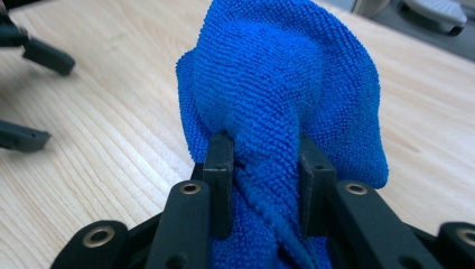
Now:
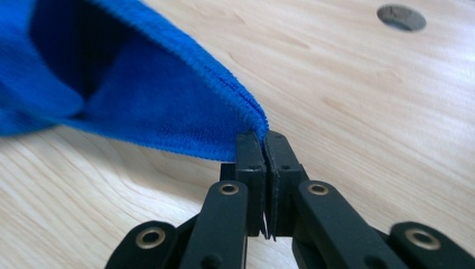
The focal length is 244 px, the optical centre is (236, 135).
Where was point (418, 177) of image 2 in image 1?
out of view
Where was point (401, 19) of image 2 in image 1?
out of view
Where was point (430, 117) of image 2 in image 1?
out of view
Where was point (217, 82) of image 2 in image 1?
moved
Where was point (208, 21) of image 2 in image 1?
hidden
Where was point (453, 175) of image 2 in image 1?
out of view
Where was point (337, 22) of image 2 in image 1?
[445, 123]
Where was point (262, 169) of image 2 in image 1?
on the gripper
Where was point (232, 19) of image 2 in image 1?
hidden
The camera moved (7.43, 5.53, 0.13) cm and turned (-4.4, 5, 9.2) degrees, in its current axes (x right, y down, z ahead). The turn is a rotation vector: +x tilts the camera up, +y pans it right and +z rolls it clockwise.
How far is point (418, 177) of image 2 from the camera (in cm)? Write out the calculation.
Match in image 1: out of view, so can't triangulate
Estimated depth ~ 15.8 cm
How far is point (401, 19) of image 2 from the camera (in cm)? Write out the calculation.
Match in image 1: out of view, so can't triangulate
Estimated depth ~ 25.6 cm
